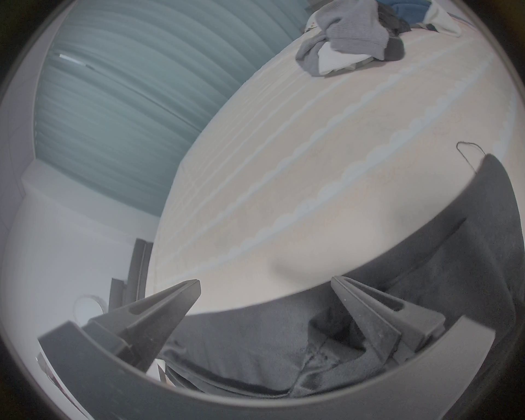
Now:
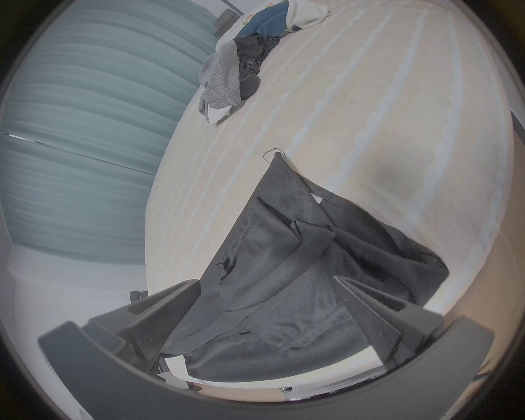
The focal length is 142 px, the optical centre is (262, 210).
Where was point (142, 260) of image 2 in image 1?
[158, 214]
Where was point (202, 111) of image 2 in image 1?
[300, 58]
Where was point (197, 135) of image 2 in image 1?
[279, 87]
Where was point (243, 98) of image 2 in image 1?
[382, 58]
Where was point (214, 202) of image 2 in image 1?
[323, 181]
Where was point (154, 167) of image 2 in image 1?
[202, 122]
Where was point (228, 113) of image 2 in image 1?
[353, 67]
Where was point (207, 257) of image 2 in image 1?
[271, 279]
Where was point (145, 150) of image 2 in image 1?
[198, 103]
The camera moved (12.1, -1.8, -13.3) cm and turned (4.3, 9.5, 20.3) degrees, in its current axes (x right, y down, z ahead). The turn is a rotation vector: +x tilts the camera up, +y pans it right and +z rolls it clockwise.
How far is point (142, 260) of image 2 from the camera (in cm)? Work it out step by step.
Same point in image 1: (158, 214)
Lens distortion: too large to triangulate
Depth ≈ 188.0 cm
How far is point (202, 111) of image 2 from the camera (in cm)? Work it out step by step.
Same point in image 1: (300, 58)
Lens distortion: too large to triangulate
Depth ≈ 39.0 cm
